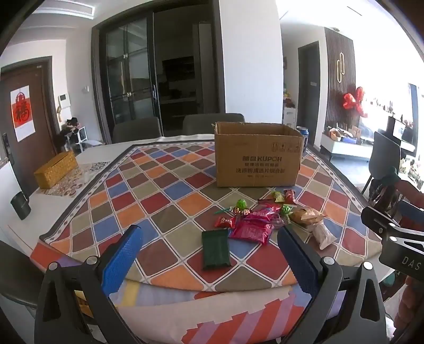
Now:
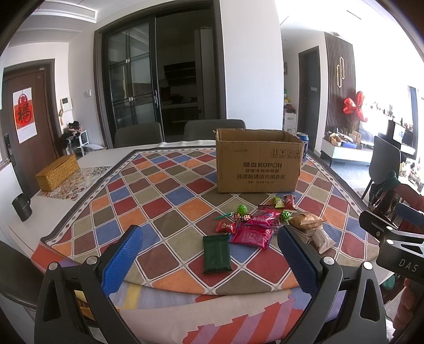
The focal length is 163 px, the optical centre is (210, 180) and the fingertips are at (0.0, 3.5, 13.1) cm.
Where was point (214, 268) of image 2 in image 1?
[213, 265]
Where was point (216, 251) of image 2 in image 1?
[215, 247]
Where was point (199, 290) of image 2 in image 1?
[198, 287]
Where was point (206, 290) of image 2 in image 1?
[205, 287]
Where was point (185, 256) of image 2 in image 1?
[184, 252]
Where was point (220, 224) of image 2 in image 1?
[220, 219]
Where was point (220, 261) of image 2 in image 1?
[219, 257]
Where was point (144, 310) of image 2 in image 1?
[142, 307]
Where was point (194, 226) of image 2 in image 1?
[193, 221]
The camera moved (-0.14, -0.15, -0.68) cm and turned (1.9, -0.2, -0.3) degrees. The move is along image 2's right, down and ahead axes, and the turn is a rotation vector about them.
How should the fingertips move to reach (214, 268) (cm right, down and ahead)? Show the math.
Same point in image 1: (213, 265)
Lens distortion: too large to triangulate
Depth ≈ 25.0 cm
Right of the camera ≈ 0.8 cm
Down from the camera ≈ 15.2 cm
From the fingertips = (right, down, depth) − fingertips = (0.8, 15.2, 25.0) − (0.0, 3.5, 13.1) = (0.8, 11.7, 11.9) cm
If I closed now, would that point be between the fingertips? no
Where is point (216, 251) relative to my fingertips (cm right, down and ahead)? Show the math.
Same point in image 1: (215, 247)
Lens distortion: small
Without the rotation = (215, 247) rotated by (-1.9, 0.2, 0.3) degrees = (215, 253)
Parallax in y = 253 − 251 = 2 px, too small to triangulate
Depth ≈ 28.5 cm
Right of the camera ≈ 1.2 cm
Down from the camera ≈ 13.4 cm
From the fingertips = (right, down, depth) − fingertips = (1.2, 13.4, 28.5) − (0.0, 3.5, 13.1) = (1.2, 9.9, 15.4) cm
If I closed now, would that point be between the fingertips? no
